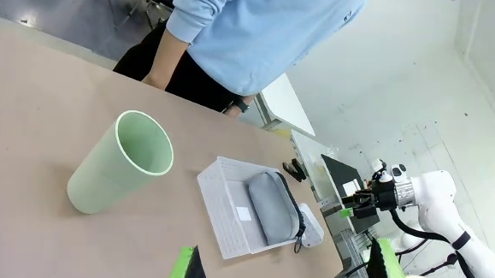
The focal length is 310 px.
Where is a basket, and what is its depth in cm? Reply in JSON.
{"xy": [223, 180], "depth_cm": 62.1}
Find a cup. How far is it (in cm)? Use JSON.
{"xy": [113, 162], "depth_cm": 32.0}
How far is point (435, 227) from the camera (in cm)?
72.2
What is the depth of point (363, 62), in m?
2.817
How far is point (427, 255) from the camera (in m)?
2.576
